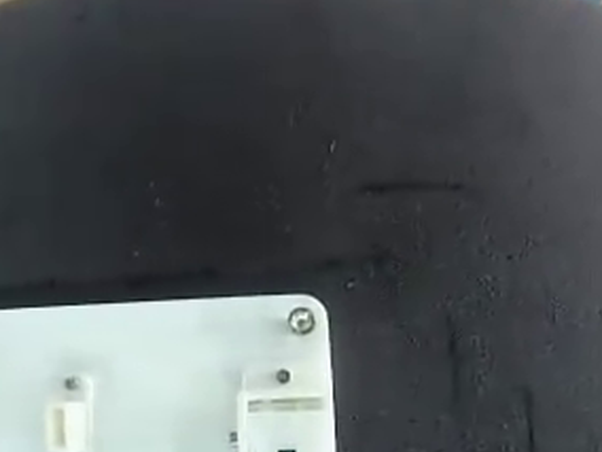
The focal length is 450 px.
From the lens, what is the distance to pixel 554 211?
186 mm

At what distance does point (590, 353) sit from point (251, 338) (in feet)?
0.47

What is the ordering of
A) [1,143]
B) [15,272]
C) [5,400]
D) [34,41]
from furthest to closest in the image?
[34,41]
[1,143]
[15,272]
[5,400]

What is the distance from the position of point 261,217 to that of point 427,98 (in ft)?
0.33

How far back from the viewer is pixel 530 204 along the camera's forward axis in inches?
7.33

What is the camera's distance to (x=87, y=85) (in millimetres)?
204

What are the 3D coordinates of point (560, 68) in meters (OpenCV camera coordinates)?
(0.150, -0.101, 0.224)

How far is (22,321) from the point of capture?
150 millimetres

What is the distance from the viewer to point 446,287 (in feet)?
0.56

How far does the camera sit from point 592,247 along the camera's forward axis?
0.18m

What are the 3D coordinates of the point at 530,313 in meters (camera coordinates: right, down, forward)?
(0.096, 0.033, 0.167)

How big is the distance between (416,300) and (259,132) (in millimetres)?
96

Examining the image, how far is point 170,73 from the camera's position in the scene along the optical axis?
20.7 cm

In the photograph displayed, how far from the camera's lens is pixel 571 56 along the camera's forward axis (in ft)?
0.76

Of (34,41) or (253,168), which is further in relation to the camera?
(34,41)

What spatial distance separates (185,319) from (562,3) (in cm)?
31.8

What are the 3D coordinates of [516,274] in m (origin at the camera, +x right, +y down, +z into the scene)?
(0.090, 0.017, 0.173)

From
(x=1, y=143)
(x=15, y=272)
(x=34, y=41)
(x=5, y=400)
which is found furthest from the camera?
(x=34, y=41)

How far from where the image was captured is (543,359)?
0.523ft

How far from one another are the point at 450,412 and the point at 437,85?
0.498 ft

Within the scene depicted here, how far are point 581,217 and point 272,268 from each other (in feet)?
0.48

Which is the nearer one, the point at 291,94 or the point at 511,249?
the point at 511,249
